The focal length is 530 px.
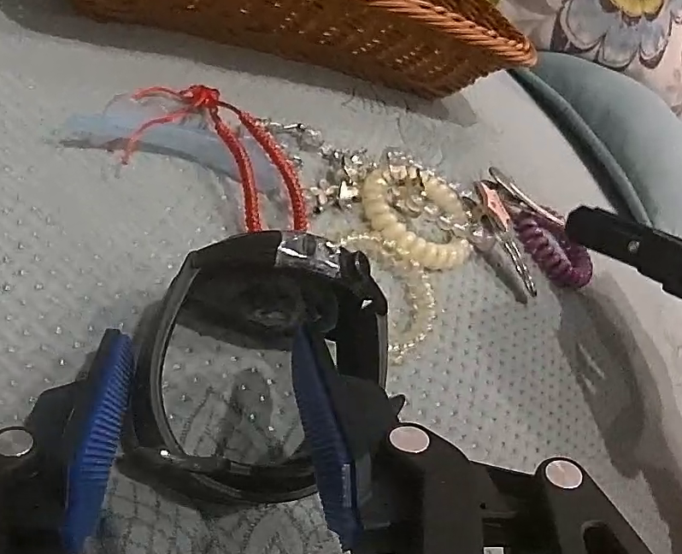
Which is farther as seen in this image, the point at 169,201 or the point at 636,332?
the point at 636,332

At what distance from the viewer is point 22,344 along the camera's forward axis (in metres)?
0.113

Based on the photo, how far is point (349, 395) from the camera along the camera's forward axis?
9.5 centimetres

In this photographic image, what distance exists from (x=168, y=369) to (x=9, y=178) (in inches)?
3.11

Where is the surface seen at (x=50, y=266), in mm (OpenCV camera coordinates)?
(-79, -2, 129)

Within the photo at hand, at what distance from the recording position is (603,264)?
1.007ft

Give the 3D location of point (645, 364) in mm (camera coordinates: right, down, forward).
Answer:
(180, 55, 267)

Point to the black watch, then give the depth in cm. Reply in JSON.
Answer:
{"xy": [265, 322], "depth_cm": 14.3}

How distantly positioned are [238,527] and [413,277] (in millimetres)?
116

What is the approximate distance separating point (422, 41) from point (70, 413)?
0.823ft

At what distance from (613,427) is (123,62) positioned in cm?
27.6

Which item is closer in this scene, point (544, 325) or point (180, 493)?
point (180, 493)

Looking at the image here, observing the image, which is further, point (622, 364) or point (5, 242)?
point (622, 364)

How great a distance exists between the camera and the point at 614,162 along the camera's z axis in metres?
0.463

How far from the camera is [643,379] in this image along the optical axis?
25.7 cm

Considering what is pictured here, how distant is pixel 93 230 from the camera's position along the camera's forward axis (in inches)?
5.65

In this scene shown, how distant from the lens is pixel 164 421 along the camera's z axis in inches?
4.10

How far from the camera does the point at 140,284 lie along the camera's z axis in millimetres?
142
